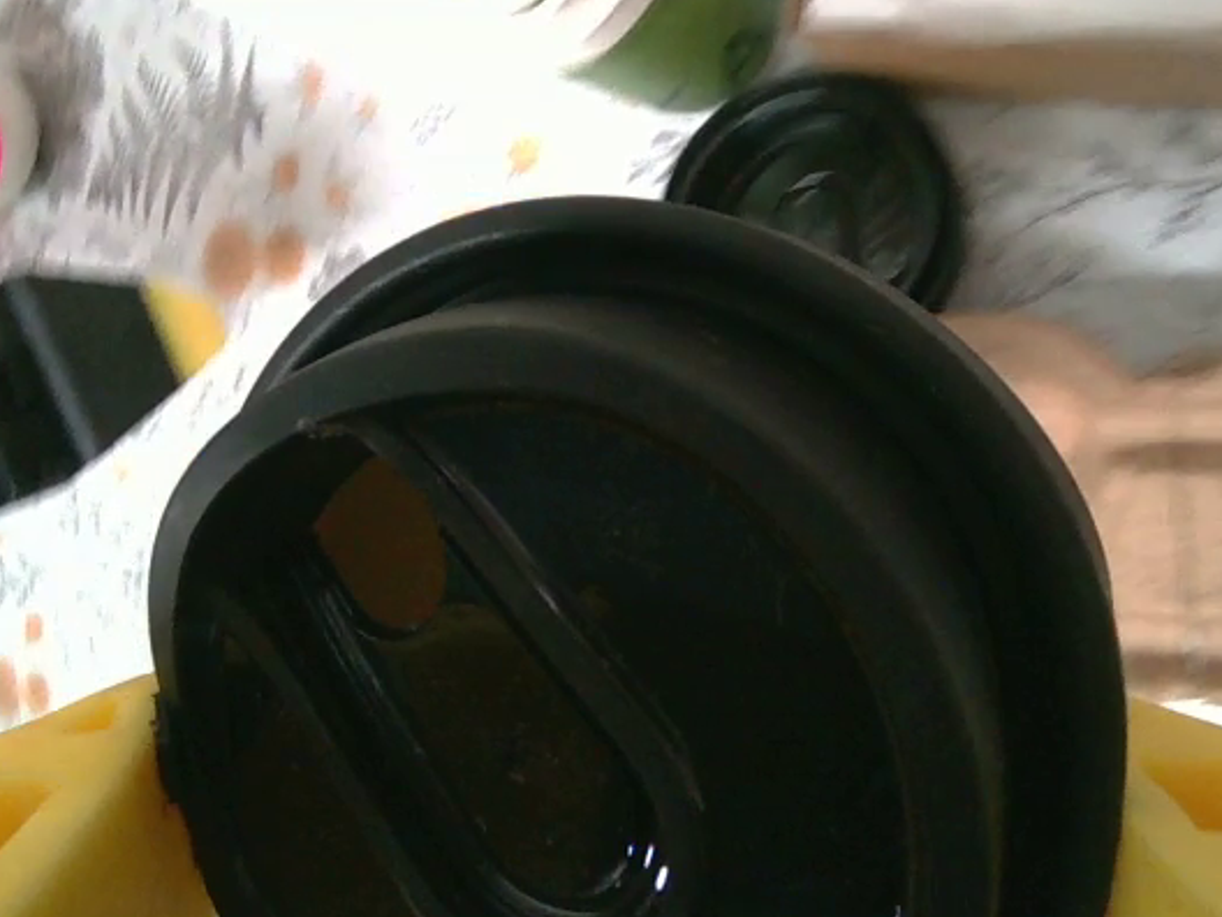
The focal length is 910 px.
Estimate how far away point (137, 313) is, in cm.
27.7
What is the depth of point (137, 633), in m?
0.482
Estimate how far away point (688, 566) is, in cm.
6.5
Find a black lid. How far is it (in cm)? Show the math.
Location: (619, 575)
Endpoints: (153, 566), (1102, 566)
Size in pixels = 1102 − 153 = 949 px
Actual size ≈ 7.6 cm
Distance = focal length × actual size ÷ size in pixels = 910 × 7.6 ÷ 949 = 7.3 cm
